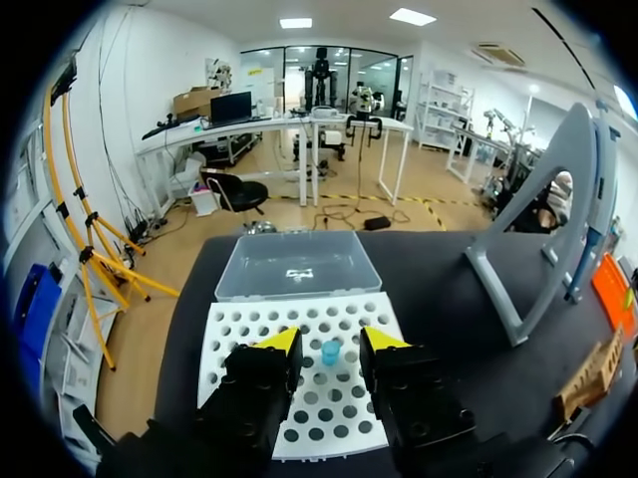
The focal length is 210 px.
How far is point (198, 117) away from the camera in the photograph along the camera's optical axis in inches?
50.73

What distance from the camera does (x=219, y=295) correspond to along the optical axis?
0.489 ft

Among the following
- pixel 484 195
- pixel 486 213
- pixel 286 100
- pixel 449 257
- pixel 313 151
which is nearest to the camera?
pixel 449 257

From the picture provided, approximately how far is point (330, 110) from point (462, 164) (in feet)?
10.63

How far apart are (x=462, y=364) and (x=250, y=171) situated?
8.884 feet

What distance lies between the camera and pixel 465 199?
2.13 metres

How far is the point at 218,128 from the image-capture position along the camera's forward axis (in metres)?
1.18

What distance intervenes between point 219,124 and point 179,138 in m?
0.34

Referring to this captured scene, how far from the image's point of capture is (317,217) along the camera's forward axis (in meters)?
1.67

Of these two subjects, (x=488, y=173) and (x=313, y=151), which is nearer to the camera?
(x=313, y=151)

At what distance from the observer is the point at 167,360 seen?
14.4 cm

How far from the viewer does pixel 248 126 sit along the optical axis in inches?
47.35

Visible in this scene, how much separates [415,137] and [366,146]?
144.9 cm

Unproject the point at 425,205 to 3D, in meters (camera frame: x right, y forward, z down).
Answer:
(0.941, 1.912, -0.431)

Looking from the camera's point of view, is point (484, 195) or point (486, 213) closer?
point (486, 213)

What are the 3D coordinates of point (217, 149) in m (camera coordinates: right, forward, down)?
(-1.460, 2.268, -1.301)

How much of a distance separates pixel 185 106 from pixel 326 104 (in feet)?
6.14

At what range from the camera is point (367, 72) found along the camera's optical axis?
3852mm

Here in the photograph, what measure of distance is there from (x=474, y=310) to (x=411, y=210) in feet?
5.79

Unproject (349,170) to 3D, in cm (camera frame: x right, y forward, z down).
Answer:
(23.7, 242.1, -94.5)

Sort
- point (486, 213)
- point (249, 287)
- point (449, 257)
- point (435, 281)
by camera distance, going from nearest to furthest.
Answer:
point (249, 287), point (435, 281), point (449, 257), point (486, 213)

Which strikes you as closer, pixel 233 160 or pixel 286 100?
pixel 233 160

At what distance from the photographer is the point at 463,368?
0.16 m
